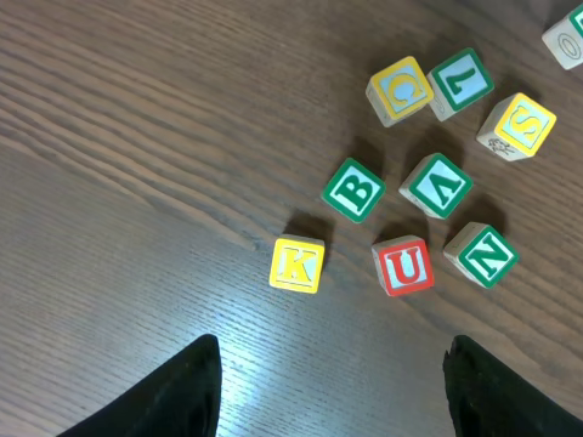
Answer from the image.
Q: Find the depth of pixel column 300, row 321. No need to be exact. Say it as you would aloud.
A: Two hundred seventy-three millimetres.
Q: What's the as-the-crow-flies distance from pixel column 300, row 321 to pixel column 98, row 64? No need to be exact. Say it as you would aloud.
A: Two hundred twenty millimetres.
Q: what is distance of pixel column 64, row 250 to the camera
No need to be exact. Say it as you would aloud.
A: Two hundred eighty-three millimetres.
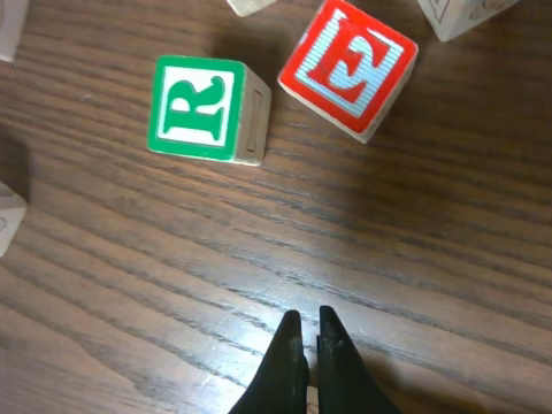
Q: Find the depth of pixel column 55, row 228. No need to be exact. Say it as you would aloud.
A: One hundred sixty-six millimetres.
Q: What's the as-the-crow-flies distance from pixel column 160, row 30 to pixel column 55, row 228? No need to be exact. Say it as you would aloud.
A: Ninety-five millimetres.
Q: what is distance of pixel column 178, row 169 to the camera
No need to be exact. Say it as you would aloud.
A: One hundred fifty-one millimetres.
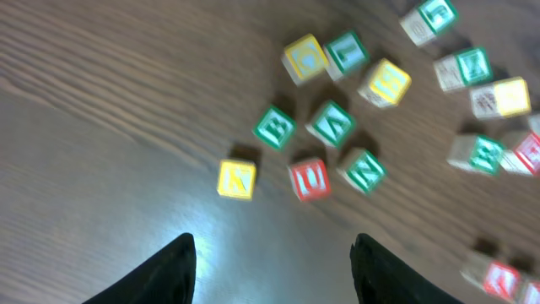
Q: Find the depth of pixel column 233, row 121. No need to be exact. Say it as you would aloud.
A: Two hundred seventy-one millimetres.
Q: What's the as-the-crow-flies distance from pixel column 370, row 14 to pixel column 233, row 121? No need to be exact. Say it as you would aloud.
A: One hundred seventy-five millimetres.
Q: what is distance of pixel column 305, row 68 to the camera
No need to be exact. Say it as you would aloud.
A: Two hundred forty-three millimetres.
